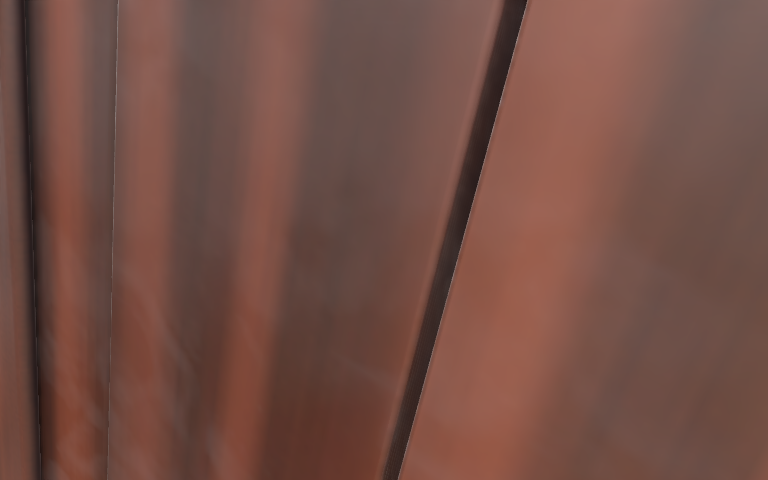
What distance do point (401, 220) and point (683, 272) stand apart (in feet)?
0.189

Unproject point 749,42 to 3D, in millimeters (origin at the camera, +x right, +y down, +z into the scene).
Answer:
(55, -30, 103)

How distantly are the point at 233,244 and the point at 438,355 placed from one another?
0.064 meters

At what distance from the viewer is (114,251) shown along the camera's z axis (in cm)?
21.5

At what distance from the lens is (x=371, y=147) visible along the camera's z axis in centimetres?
14.8

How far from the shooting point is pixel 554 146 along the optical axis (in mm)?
125

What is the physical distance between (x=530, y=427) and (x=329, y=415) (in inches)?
2.24

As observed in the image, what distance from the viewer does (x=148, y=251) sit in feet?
0.670

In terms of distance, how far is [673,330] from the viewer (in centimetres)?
12.1

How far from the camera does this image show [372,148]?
0.148 meters

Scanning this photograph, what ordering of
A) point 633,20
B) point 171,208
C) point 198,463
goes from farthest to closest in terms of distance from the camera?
point 198,463
point 171,208
point 633,20

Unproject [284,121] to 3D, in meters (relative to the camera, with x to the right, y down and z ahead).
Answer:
(-0.023, -0.028, 0.160)

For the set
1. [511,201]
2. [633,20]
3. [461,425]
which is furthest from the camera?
[461,425]

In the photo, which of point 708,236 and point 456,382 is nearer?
point 708,236

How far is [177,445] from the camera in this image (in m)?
0.223

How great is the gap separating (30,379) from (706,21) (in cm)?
25.7

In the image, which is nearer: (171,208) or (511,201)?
(511,201)

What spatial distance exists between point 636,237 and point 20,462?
26.6 cm

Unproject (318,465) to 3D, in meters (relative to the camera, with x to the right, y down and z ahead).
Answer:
(-0.018, 0.061, 0.186)

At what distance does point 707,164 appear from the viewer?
0.111 meters

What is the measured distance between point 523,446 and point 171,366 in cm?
11.7

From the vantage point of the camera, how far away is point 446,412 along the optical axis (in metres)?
0.155

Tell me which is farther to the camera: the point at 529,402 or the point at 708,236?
the point at 529,402
